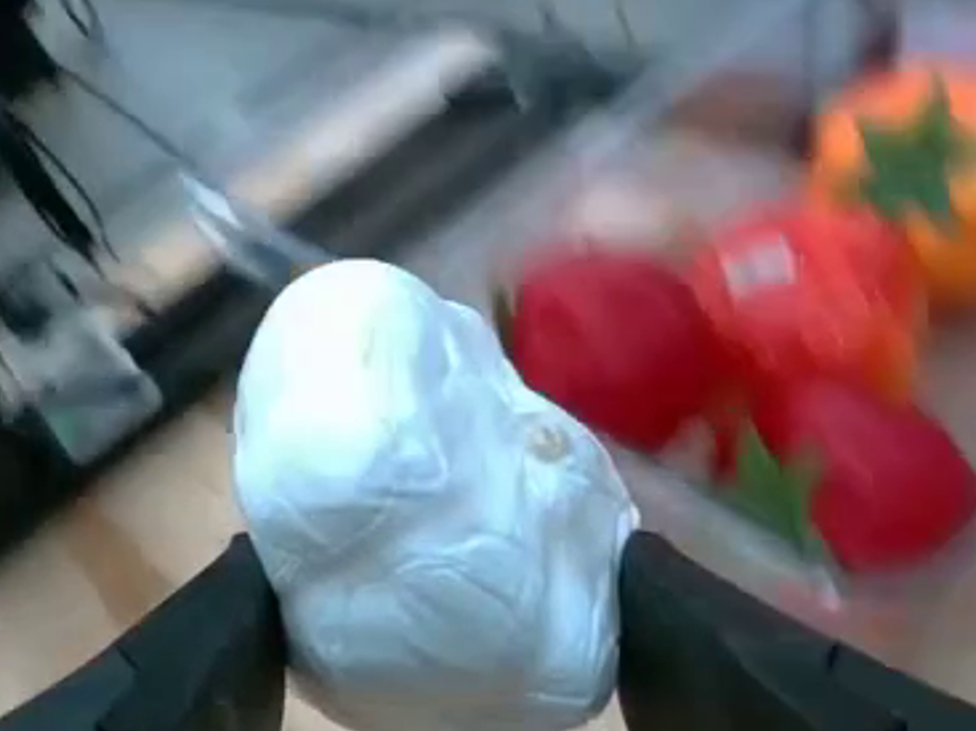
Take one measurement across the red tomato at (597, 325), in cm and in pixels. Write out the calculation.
Real size ≈ 6.3 cm
Edges: (524, 275), (710, 403)
Apparent size = √((710 − 524)² + (403 − 275)²) = 226 px
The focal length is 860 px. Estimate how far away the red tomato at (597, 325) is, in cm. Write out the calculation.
Distance from the camera = focal length × real size / apparent size = 860 × 6.3 / 226 = 24.0 cm
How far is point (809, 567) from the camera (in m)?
0.20
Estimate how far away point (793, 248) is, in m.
0.25
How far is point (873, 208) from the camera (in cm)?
27.4
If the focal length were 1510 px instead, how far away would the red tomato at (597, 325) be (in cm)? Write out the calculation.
Distance from the camera = focal length × real size / apparent size = 1510 × 6.3 / 226 = 42.1 cm
